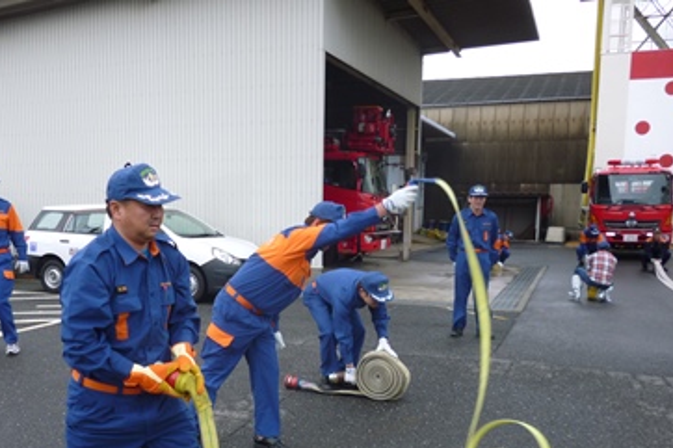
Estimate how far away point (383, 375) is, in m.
5.125
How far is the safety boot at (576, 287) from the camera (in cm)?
1087.0
